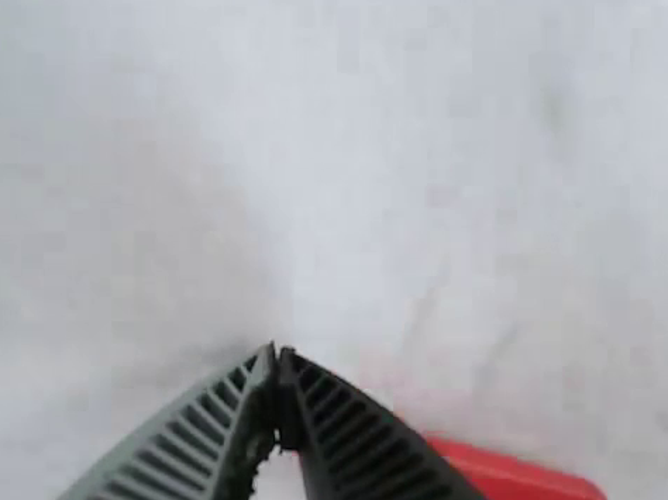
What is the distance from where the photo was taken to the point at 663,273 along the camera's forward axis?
0.12 meters

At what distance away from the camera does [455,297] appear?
123mm

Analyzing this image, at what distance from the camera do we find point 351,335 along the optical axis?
0.12m

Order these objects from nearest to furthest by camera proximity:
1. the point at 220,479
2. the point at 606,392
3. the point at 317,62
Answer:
the point at 220,479
the point at 317,62
the point at 606,392

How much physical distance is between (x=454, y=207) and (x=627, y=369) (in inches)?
1.95

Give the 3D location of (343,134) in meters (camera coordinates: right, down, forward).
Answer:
(0.002, -0.021, 0.114)

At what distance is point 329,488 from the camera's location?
0.297 feet

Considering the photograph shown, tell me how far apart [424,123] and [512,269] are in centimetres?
3.3

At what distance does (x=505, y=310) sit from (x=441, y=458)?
0.133 ft

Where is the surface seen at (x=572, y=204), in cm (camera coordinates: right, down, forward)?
(4.4, -0.8, 12.0)

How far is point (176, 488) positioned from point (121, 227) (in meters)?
0.05

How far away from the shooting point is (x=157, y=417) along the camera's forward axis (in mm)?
100

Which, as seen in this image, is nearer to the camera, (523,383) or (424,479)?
(424,479)

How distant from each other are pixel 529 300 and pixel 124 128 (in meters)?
0.08

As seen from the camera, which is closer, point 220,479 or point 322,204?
point 220,479

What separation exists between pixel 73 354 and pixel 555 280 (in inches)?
3.66

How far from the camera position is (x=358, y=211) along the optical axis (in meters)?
0.12

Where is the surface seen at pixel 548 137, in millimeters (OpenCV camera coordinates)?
(39, -20, 116)

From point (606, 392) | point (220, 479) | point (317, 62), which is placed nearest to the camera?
point (220, 479)

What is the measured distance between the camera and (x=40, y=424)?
4.82 inches

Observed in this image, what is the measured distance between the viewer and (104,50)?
0.354 feet

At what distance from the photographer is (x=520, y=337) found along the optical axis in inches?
4.98

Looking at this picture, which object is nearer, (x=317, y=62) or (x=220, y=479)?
(x=220, y=479)
